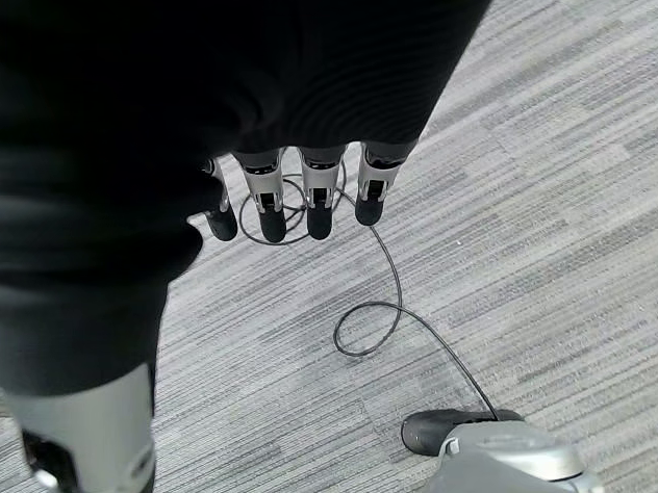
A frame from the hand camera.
Which of these is closer to the viewer: the spot at column 348, row 392 or the spot at column 462, row 49? spot at column 462, row 49
What's the length of the vector from the spot at column 384, row 375 to the spot at column 541, row 416, in mm? 248
Can you tell how far the spot at column 171, row 387 is from the camera, in mm? 649
Camera distance of the spot at column 384, row 375, in mm? 585
Please report the distance between the lens and the spot at column 274, row 381. Answer in mm. 614
If I'm looking through this camera, how far away is the spot at column 418, row 160, in mm? 680
Where along the depth axis is the spot at column 541, row 416, counting from the camera, in mm? 528
Can you measure the spot at column 348, row 392 to the spot at column 274, row 381, in mm? 142
